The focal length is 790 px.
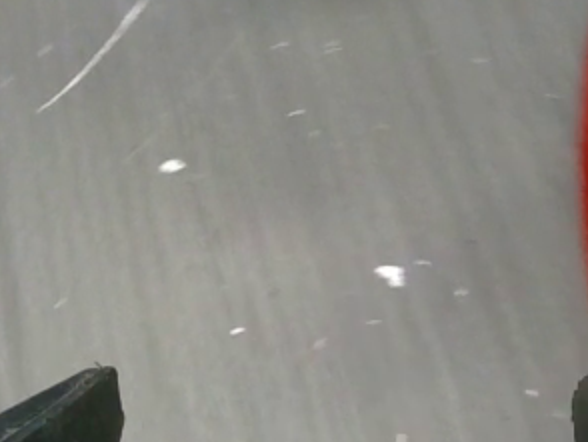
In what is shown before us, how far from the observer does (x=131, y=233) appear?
0.332 metres

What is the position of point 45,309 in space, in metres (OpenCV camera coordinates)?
(-0.102, 0.037, 0.328)

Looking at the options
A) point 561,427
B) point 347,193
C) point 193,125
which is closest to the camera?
point 561,427

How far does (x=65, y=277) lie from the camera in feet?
1.088

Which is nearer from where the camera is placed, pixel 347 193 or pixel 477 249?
pixel 477 249

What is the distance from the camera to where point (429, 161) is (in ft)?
1.022

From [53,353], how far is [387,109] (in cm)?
16.7

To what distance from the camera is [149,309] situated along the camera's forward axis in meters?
0.317

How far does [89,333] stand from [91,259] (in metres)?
0.032

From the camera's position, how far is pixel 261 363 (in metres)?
0.297

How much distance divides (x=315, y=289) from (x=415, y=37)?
0.116 metres

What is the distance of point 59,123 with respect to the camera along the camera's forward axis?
36.2cm

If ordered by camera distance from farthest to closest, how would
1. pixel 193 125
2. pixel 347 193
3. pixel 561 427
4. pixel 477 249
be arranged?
pixel 193 125, pixel 347 193, pixel 477 249, pixel 561 427

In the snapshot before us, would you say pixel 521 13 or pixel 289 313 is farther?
pixel 521 13

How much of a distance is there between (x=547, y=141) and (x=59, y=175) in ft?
0.675

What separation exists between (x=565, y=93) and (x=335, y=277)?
116 mm

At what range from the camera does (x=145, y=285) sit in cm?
32.1

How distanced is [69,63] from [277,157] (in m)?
0.115

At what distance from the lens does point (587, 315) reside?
273mm

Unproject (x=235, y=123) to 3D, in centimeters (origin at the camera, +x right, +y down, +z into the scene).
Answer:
(-2.4, -4.1, 34.0)

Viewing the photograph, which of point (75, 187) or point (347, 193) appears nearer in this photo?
point (347, 193)

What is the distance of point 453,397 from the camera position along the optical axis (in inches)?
10.78

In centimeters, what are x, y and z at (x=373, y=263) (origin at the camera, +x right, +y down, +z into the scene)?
(3.1, 1.6, 30.1)
